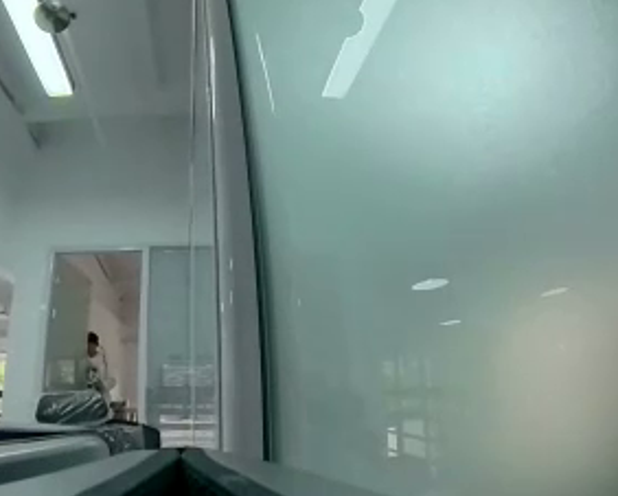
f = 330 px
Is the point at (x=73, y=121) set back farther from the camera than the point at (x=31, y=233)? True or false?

True

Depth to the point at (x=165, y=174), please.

2.91 meters

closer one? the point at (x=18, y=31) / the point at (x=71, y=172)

The point at (x=18, y=31)

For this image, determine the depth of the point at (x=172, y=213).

2.81 meters

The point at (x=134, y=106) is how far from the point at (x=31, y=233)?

1.62 meters

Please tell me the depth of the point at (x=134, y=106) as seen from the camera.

2.77 meters

